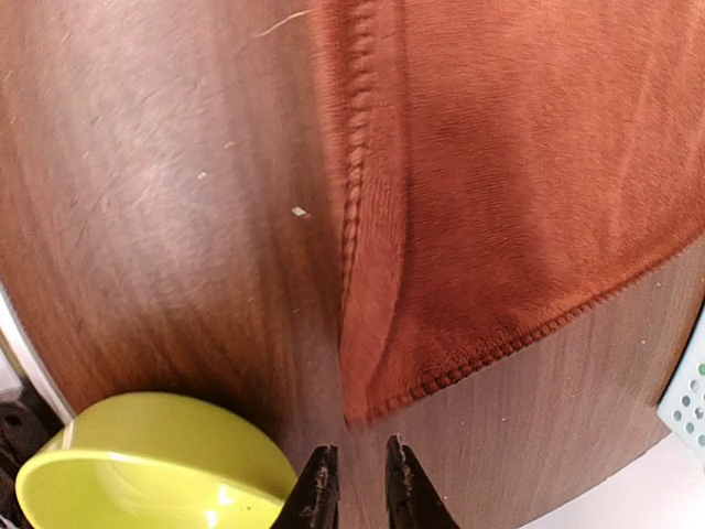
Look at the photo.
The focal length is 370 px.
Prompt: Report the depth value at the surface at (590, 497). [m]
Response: Somewhere near 0.257 metres.

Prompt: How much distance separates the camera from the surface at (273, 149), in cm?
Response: That's 10.3 centimetres.

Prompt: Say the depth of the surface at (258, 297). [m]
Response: Its depth is about 0.119 metres.

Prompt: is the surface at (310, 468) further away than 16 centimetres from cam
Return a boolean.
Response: False

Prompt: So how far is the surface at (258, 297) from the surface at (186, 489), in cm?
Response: Around 10.9 centimetres, point to point.

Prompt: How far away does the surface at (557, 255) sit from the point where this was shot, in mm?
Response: I'd say 137 millimetres.

